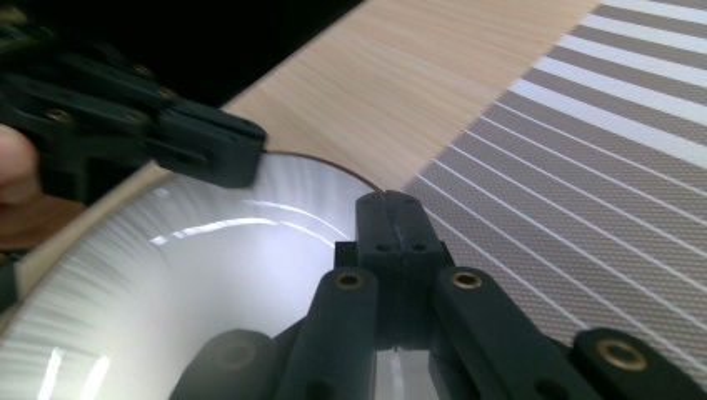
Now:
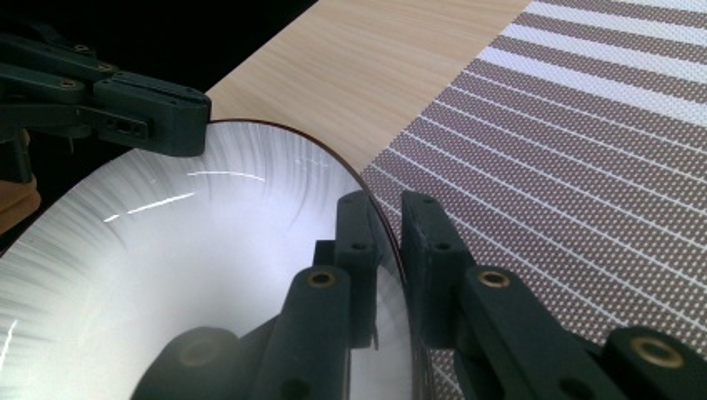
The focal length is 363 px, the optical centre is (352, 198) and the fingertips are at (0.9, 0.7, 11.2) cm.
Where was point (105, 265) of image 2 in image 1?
[148, 282]
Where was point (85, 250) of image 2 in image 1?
[131, 267]
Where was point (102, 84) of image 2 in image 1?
[166, 116]
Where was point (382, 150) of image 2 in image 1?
[412, 177]
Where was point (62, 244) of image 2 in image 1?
[111, 261]
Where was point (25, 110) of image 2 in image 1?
[93, 142]
